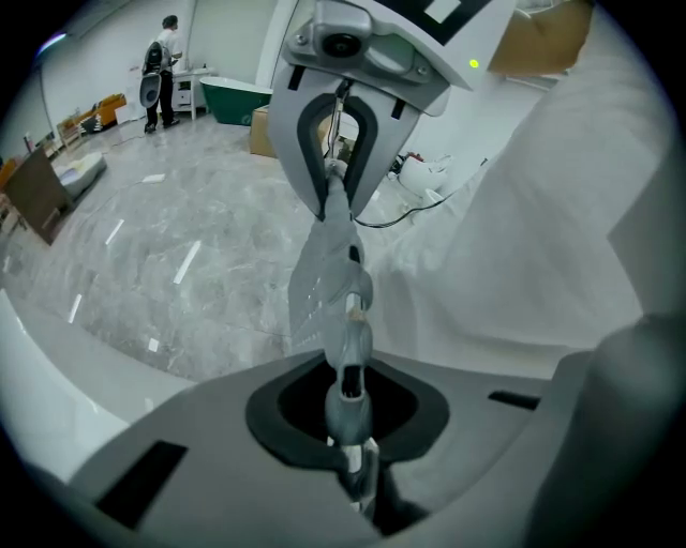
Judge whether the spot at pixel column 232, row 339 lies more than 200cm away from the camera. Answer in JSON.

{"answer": false}

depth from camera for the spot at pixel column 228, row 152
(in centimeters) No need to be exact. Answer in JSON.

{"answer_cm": 144}

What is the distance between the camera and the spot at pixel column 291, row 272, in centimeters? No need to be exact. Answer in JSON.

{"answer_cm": 105}

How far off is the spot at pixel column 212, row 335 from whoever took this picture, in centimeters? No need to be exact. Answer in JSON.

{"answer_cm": 72}

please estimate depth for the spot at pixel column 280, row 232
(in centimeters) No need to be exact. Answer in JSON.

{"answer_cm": 117}

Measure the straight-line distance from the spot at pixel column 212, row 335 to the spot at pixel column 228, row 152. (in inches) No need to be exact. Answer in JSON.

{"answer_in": 80}

